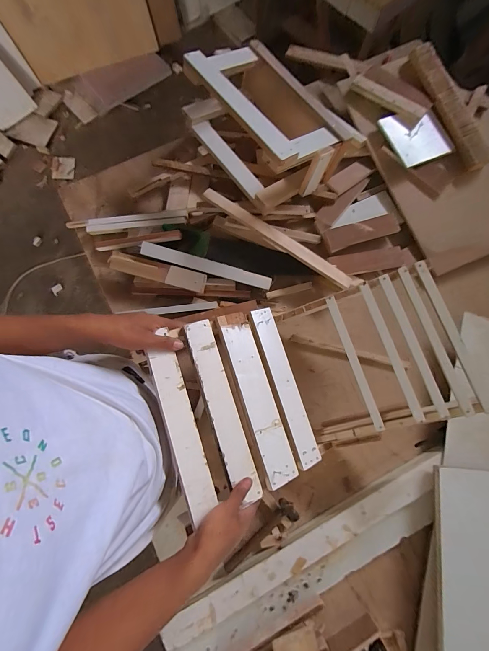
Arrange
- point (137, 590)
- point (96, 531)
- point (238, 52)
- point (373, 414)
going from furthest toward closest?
point (238, 52)
point (373, 414)
point (137, 590)
point (96, 531)

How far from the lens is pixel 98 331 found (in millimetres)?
441

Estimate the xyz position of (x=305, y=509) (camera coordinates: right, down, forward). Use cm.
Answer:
(13.4, 40.7, 63.5)

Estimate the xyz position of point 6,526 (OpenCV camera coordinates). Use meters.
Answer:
(-0.177, 0.150, 0.214)

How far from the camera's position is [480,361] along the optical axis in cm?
64.6

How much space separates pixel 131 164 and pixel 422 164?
0.769 metres

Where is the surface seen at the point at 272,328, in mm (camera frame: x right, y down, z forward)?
(60, 6, 618)

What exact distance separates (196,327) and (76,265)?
4.420ft

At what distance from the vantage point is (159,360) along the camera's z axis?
48.5cm

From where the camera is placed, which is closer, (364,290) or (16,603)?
(16,603)

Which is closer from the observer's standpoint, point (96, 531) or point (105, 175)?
point (96, 531)

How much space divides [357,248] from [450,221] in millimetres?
253

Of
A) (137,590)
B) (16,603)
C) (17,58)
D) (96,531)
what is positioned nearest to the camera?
(16,603)

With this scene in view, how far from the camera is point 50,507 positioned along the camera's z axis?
0.261 meters

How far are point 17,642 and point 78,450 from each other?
0.492ft

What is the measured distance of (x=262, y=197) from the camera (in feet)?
2.312

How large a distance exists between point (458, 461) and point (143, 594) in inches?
25.06

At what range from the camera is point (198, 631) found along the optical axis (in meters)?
0.559

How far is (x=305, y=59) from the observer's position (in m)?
0.854

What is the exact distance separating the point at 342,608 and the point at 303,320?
2.041 feet

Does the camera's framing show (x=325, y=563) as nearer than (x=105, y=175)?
Yes

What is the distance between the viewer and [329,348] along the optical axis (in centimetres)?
70.5

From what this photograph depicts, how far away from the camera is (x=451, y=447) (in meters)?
0.620
